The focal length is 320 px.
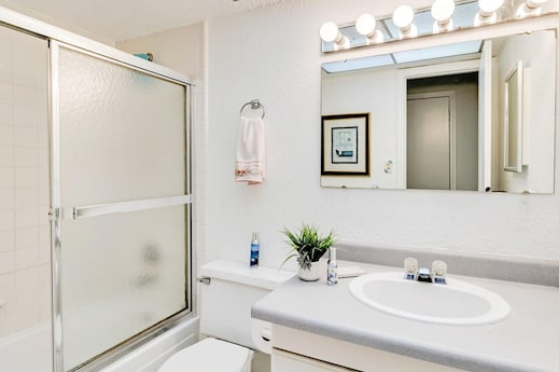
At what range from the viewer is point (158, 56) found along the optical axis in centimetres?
206

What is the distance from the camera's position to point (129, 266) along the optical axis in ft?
5.53

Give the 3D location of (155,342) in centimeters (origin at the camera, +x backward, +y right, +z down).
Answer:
(-168, -64, 81)

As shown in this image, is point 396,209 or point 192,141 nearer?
point 396,209

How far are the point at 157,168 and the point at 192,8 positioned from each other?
913mm

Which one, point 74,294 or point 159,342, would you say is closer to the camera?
point 74,294

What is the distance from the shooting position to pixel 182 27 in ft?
6.41

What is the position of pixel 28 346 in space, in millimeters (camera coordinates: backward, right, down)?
(-1788, -1378, 881)

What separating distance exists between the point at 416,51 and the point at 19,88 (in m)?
2.07

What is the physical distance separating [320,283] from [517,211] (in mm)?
810

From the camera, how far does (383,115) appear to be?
1.42 metres

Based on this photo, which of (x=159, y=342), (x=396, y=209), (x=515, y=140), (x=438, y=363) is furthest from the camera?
(x=159, y=342)

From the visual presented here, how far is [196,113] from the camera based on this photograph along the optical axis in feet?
6.34

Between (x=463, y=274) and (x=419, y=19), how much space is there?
107 cm

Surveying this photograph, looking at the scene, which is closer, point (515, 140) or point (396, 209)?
point (515, 140)

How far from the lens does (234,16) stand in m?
1.78

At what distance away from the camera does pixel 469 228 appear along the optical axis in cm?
128

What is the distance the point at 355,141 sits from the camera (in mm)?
1482

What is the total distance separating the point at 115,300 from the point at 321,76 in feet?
4.99

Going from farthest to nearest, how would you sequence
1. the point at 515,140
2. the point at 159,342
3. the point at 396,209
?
the point at 159,342 > the point at 396,209 > the point at 515,140

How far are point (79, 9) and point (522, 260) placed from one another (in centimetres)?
247

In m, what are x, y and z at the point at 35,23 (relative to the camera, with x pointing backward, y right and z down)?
(-1.19, -0.92, -0.61)

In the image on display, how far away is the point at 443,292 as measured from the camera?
3.69ft
